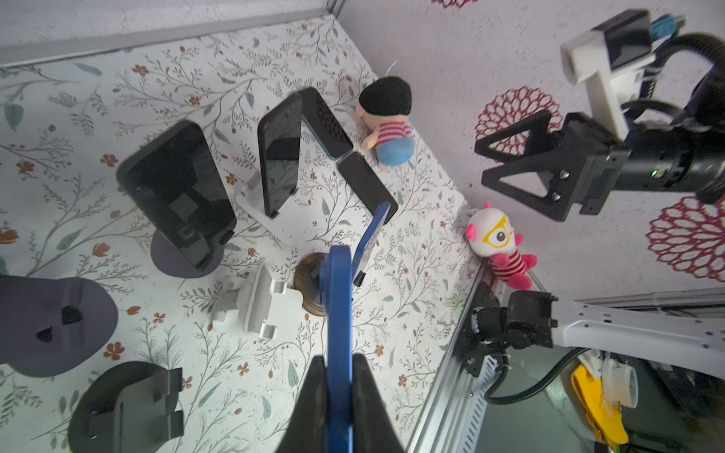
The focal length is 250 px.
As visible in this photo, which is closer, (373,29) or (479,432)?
(479,432)

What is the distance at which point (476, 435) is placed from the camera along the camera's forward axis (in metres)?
0.467

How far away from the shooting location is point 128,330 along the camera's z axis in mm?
279

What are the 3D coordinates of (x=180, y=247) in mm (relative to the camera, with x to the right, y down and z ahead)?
(-155, 21, 246)

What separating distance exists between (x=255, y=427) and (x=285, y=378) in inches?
2.24

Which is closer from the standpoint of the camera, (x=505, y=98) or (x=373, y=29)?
(x=505, y=98)

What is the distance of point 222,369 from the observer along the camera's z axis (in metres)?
0.309

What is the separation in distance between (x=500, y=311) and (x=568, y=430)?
39.4cm

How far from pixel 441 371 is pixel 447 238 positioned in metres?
0.272

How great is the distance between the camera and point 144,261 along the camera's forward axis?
0.999ft

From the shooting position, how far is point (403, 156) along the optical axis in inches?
20.81

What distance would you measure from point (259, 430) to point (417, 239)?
0.413m

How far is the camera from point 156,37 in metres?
0.407

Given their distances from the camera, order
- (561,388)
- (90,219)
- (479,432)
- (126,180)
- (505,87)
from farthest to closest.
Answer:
(561,388) → (505,87) → (479,432) → (90,219) → (126,180)

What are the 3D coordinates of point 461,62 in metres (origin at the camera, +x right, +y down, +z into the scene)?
(0.285, -0.357, 0.596)

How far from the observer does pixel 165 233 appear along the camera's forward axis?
0.730ft

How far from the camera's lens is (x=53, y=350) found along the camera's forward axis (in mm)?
207
